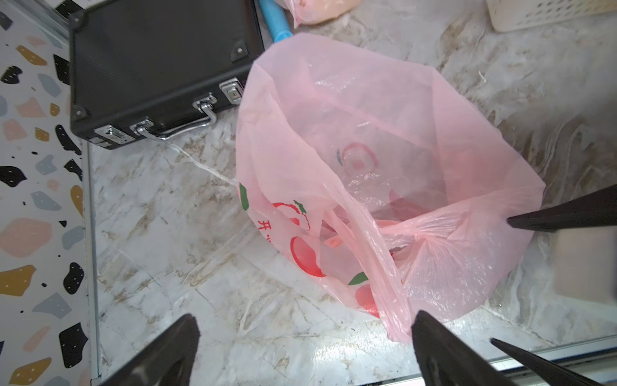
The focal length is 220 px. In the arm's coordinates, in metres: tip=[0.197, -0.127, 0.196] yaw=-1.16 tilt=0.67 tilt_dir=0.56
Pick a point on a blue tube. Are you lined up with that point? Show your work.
Blue tube: at (277, 23)
Going straight down, the gripper lands at: (323, 272)
Error right in the picture ≈ -0.056 m
Error up in the picture ≈ 0.324 m
Picture right, in the arm's axes = (cos(yaw), sin(yaw)) = (cos(-1.16), sin(-1.16)) = (0.399, -0.917)
Picture up, in the arm's axes = (-sin(yaw), cos(yaw)) = (0.917, 0.399)
Move = error right × picture right + error up × picture up = -0.056 × (0.399, -0.917) + 0.324 × (0.917, 0.399) = (0.275, 0.181) m
Target = tip + move = (0.197, -0.127) + (0.275, 0.181) = (0.472, 0.054) m
Length of the move = √(0.275² + 0.181²) = 0.329 m
Lined up (within 0.02 m)? 0.329 ≥ 0.02, so no
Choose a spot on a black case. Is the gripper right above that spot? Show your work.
Black case: at (155, 52)
Going straight down, the gripper lands at: (323, 272)
Error right in the picture ≈ -0.222 m
Error up in the picture ≈ 0.278 m
Picture right, in the arm's axes = (cos(yaw), sin(yaw)) = (cos(-1.16), sin(-1.16)) = (0.399, -0.917)
Picture up, in the arm's axes = (-sin(yaw), cos(yaw)) = (0.917, 0.399)
Move = error right × picture right + error up × picture up = -0.222 × (0.399, -0.917) + 0.278 × (0.917, 0.399) = (0.166, 0.314) m
Target = tip + move = (0.197, -0.127) + (0.166, 0.314) = (0.363, 0.187) m
Length of the move = √(0.166² + 0.314²) = 0.355 m
Lined up (within 0.02 m)? 0.355 ≥ 0.02, so no
